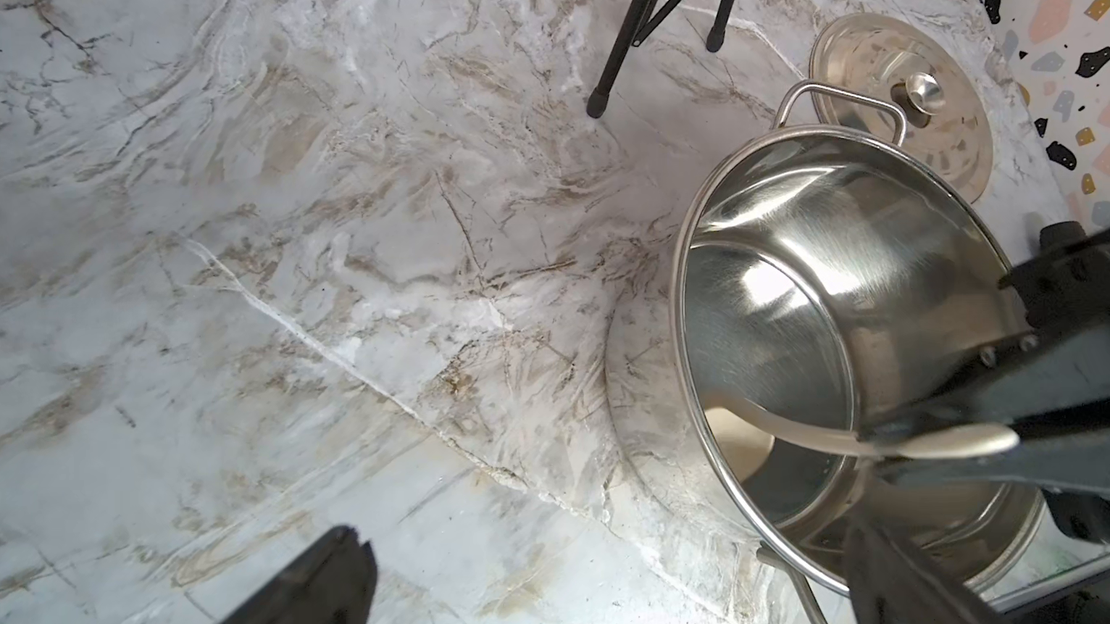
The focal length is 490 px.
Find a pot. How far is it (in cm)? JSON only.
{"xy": [837, 266], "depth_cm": 44.3}
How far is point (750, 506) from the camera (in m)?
0.232
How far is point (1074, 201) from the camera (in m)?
0.691
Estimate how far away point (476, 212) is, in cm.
41.3
